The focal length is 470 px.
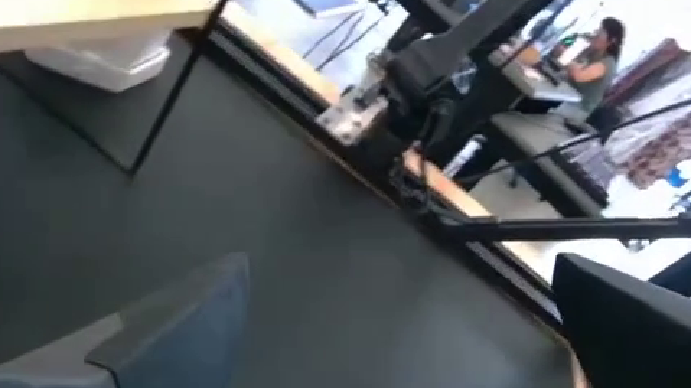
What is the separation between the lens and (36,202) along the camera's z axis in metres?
0.297

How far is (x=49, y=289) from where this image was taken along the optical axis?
0.869 feet

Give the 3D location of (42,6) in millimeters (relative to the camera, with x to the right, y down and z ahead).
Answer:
(-125, -78, 194)

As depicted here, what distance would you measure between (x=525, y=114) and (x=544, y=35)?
18.0cm

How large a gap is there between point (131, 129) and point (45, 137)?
0.228ft

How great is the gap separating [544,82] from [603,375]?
1.084 meters

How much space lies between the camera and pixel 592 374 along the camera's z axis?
89mm

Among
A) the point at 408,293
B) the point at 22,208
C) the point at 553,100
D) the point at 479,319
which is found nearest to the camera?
the point at 22,208

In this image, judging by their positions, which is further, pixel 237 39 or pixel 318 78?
pixel 318 78

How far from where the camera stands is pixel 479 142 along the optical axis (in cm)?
106.6

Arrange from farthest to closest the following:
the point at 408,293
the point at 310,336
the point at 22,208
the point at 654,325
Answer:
the point at 408,293
the point at 310,336
the point at 22,208
the point at 654,325

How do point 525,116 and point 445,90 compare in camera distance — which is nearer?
point 445,90

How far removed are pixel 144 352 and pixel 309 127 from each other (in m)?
0.506

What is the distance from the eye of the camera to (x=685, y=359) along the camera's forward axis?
0.066m

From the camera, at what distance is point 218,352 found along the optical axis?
0.091 metres

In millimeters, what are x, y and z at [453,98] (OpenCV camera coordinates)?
(127, -111, 544)

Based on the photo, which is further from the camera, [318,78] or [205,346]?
[318,78]

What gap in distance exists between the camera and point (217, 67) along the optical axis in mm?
547

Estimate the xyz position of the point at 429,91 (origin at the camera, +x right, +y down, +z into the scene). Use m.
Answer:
(0.093, -0.113, 0.516)

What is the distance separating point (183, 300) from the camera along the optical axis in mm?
80

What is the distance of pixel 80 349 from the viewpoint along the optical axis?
0.209 ft

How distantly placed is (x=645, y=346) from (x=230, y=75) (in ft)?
1.754

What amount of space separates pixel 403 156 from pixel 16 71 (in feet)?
1.302
